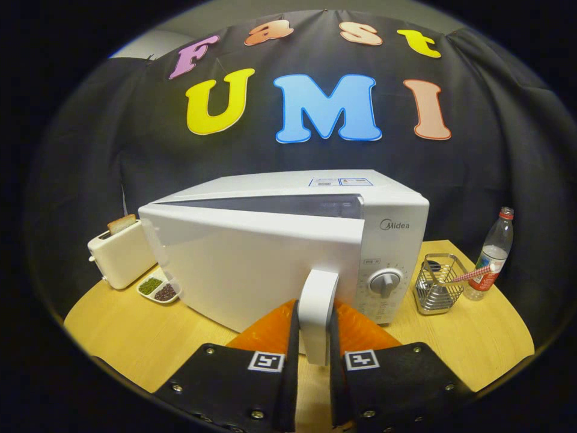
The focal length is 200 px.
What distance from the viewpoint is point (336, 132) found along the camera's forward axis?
1.831 feet

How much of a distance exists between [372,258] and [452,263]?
21.9 centimetres

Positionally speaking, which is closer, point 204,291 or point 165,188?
point 204,291

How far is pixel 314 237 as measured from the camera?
116 mm

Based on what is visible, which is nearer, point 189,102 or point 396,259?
point 396,259

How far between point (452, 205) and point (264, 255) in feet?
2.28

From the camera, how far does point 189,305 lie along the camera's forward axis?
11.78 inches

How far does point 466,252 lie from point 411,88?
756mm

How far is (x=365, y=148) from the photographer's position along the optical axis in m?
0.55

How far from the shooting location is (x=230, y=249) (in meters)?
0.15

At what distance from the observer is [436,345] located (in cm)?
16.2

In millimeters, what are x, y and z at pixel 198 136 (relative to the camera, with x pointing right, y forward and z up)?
(-354, 642, 348)

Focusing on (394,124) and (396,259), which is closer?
(396,259)

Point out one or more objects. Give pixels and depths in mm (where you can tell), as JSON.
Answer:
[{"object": "cream toaster", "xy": [119, 255]}, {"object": "plastic bottle", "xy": [492, 255]}, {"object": "white microwave", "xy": [381, 204], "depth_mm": 158}, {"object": "round wooden table", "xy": [134, 337]}, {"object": "dial", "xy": [385, 281], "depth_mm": 182}, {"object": "wire basket", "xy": [437, 288]}]

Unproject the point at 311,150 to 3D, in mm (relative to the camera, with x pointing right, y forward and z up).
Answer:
(67, 596, 245)

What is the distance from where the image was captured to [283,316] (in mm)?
111

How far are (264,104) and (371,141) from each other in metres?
0.39

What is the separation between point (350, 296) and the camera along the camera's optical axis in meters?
0.12
